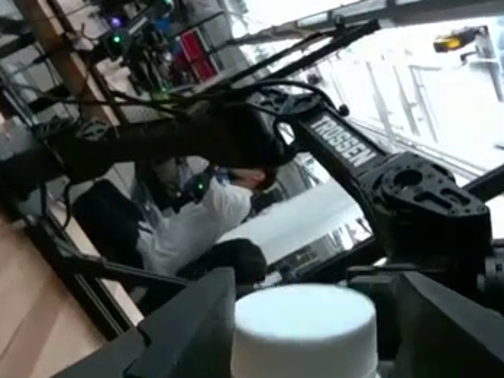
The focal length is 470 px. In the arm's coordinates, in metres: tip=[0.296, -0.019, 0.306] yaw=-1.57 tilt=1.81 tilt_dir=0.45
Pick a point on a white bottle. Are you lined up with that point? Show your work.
White bottle: at (299, 370)
Going straight down, the gripper lands at: (313, 301)
Offset right in the picture ≈ 0.010 m (measured parallel to the ground, though from here the point appears left of the landing spot)
Offset up in the picture ≈ -0.007 m
Picture right, in the arm's axes = (cos(yaw), sin(yaw)) = (cos(-1.57), sin(-1.57)) = (0.001, -1.000)
Picture up, in the arm's axes = (-sin(yaw), cos(yaw)) = (1.000, 0.001)
Move = offset right · picture right + offset up · picture up = 0.010 · (0.001, -1.000) + (-0.007) · (1.000, 0.001) = (-0.007, -0.010) m
Target = tip + move = (0.296, -0.019) + (-0.007, -0.010) = (0.289, -0.029) m
Length of the move = √((-0.007)² + (-0.010)²) = 0.012 m
Lined up (within 0.02 m)? 0.012 < 0.02, so yes
